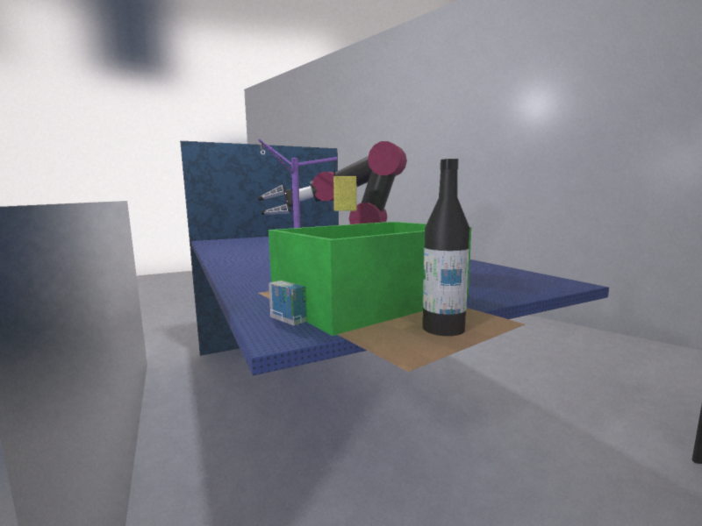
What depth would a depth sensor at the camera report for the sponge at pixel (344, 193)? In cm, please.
100.1
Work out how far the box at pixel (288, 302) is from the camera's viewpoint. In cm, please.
69.6
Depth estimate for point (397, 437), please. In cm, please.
144.4
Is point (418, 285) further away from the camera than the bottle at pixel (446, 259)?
Yes.
